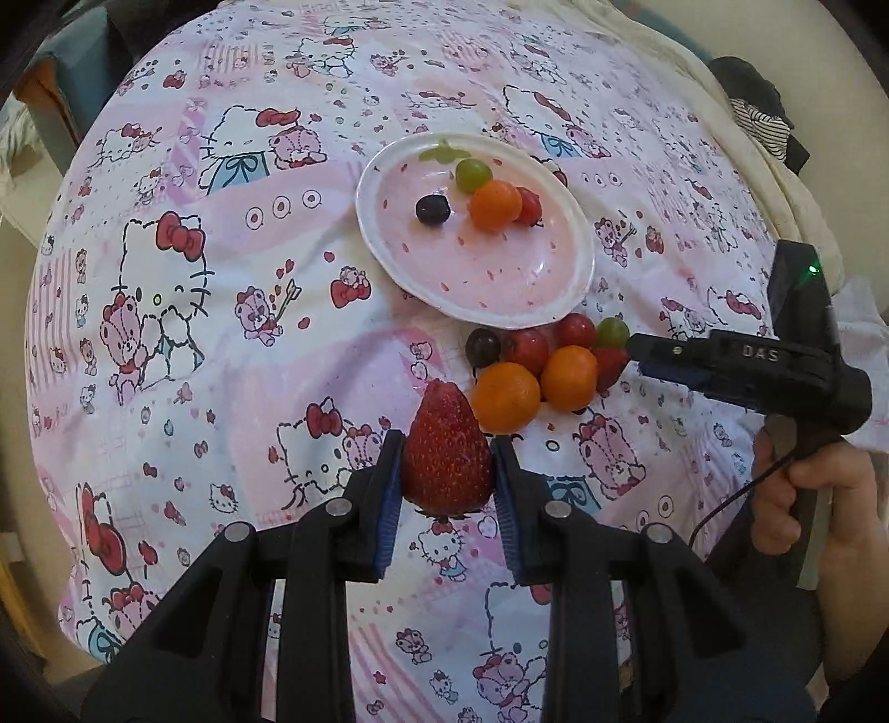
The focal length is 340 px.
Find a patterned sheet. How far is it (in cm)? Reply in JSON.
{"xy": [223, 345], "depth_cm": 18.2}
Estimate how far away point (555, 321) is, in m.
0.239
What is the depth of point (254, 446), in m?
0.162
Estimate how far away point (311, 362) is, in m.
0.186
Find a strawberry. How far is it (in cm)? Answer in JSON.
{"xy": [448, 452], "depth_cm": 9.9}
